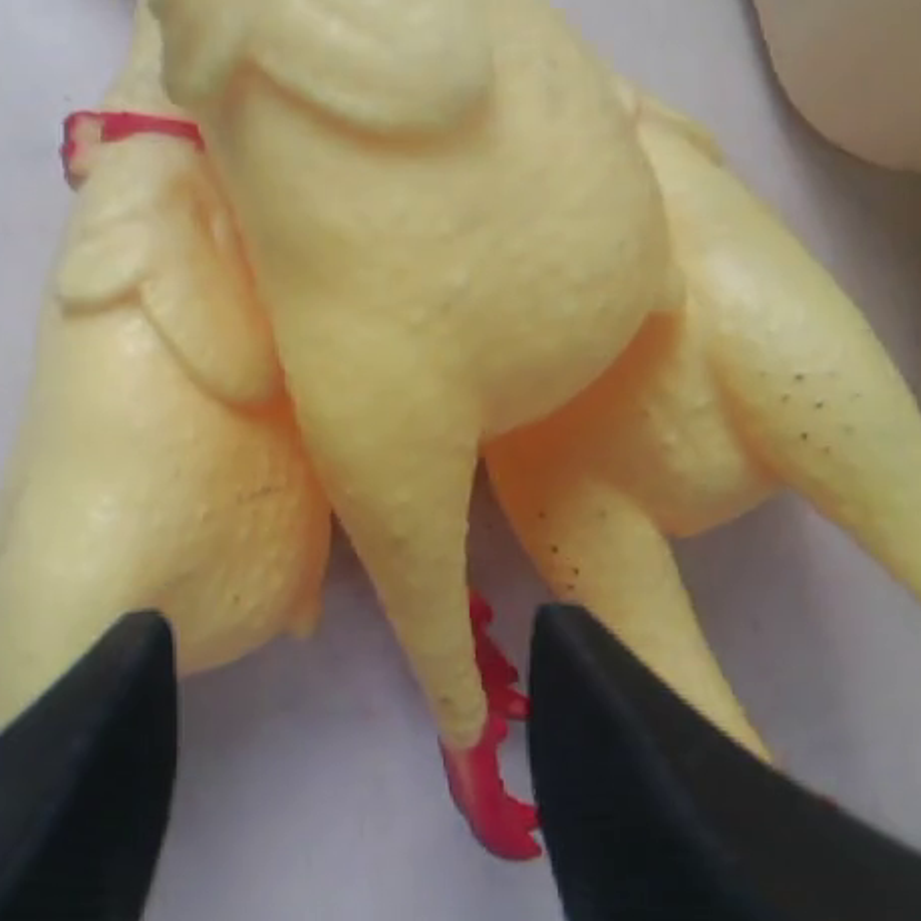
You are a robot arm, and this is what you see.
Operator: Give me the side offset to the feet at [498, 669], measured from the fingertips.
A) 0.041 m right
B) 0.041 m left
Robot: A
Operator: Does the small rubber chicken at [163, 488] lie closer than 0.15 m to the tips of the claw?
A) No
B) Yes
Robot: B
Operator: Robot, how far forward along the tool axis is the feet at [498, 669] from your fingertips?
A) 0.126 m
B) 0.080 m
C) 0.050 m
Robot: A
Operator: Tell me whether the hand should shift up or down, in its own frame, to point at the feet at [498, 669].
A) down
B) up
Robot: A
